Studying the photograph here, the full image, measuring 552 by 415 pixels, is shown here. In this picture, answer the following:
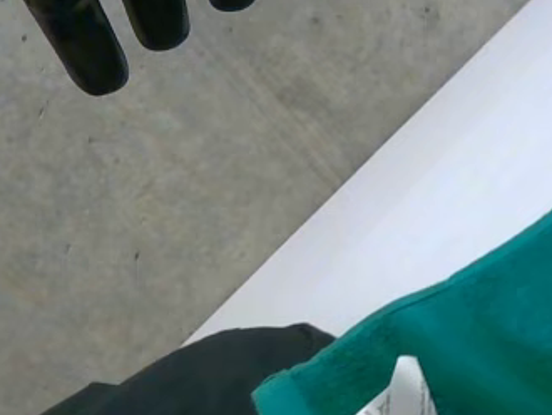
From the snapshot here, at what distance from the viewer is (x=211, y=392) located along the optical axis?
36.5 cm

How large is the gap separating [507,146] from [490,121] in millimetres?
73

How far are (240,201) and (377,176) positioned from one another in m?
0.150

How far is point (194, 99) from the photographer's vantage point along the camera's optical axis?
2.269 feet

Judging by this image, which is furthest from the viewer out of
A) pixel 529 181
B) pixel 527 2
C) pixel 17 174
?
pixel 527 2

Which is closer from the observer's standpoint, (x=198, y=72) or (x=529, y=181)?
(x=529, y=181)

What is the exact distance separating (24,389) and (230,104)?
35.1cm

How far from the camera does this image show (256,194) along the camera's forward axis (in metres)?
0.715

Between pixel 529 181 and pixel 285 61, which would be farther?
pixel 285 61

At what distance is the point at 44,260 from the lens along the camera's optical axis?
2.191 ft

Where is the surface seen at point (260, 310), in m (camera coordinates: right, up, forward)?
(-0.014, -0.095, 0.608)

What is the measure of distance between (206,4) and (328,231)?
0.858ft

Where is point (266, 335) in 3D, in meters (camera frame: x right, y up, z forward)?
(-0.005, -0.072, 0.369)

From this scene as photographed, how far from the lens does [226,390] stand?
357 millimetres

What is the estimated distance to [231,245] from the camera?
0.712m

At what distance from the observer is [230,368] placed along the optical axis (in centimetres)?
36.4

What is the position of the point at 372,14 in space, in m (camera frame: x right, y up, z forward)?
(0.108, 0.215, 0.732)

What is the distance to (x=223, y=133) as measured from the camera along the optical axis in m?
0.702

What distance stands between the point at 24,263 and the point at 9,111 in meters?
0.144

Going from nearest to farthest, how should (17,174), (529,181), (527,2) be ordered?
1. (529,181)
2. (17,174)
3. (527,2)

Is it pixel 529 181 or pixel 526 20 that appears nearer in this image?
pixel 529 181

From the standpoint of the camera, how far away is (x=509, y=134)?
497 millimetres

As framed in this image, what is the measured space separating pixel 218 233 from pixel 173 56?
0.609ft
